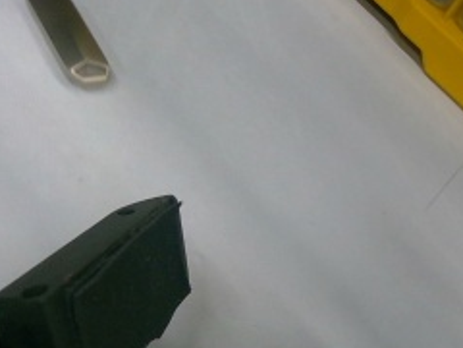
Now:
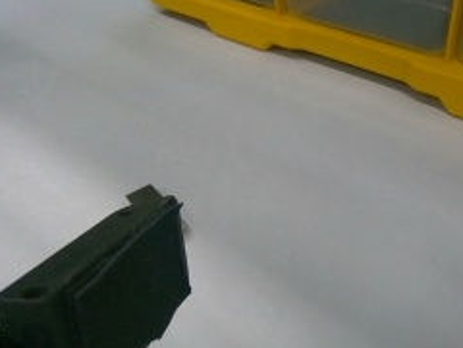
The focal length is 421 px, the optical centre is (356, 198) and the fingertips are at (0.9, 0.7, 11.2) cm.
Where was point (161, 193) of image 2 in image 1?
[82, 15]
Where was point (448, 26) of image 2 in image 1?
out of view
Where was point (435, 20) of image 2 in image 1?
out of view
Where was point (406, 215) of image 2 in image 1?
[365, 158]
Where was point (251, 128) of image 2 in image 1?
out of view
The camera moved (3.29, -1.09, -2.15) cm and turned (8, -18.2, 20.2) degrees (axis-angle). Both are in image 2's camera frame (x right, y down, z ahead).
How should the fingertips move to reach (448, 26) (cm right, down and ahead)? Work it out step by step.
In image 1: out of view, so can't triangulate
Depth by eye ≈ 21.6 cm
Right of the camera = (x - centre x) * depth / focal length = (448 - 356) * 21.6 / 421 = 4.7 cm
Down from the camera = (y - centre y) * depth / focal length = (26 - 198) * 21.6 / 421 = -8.8 cm
From the fingertips = (right, down, depth) - fingertips = (4.7, -8.8, 21.6) - (0.9, 0.7, 11.2) = (3.8, -9.5, 10.4) cm
Between the fingers? no
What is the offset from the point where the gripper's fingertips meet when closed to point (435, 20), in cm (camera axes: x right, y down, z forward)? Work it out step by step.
In image 1: out of view, so can't triangulate
Depth by eye ≈ 22.0 cm
Right of the camera = (x - centre x) * depth / focal length = (435 - 356) * 22.0 / 421 = 4.1 cm
Down from the camera = (y - centre y) * depth / focal length = (20 - 198) * 22.0 / 421 = -9.3 cm
From the fingertips = (right, down, depth) - fingertips = (4.1, -9.3, 22.0) - (0.9, 0.7, 11.2) = (3.2, -10.0, 10.8) cm
Between the fingers? no
